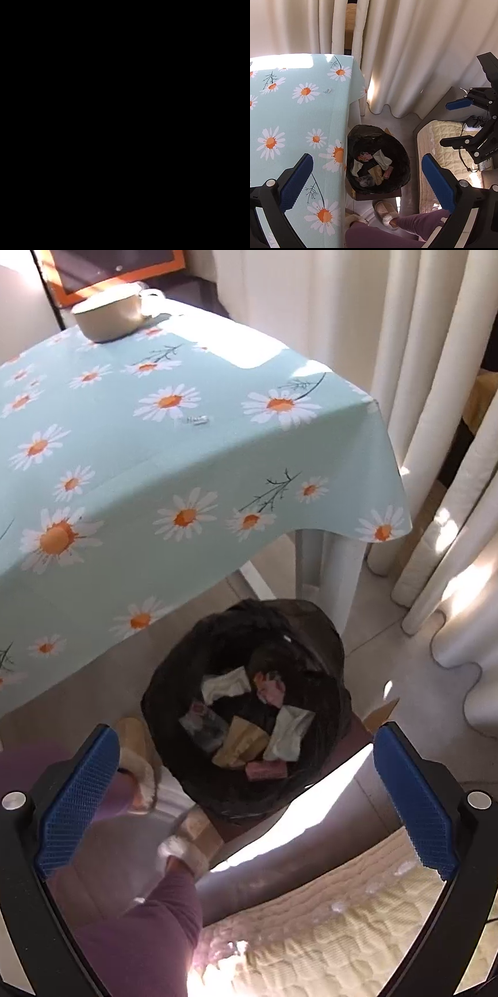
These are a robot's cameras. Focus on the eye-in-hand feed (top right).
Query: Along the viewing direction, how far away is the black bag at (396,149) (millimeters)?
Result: I'd estimate 562 millimeters.
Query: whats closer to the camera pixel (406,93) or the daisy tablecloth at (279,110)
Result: The daisy tablecloth at (279,110) is in front.
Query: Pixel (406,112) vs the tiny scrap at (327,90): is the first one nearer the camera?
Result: No.
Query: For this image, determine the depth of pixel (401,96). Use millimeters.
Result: 1006 millimeters, roughly.
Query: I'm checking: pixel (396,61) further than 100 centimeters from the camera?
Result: No.
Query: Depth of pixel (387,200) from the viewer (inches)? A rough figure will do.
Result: Roughly 32 inches.
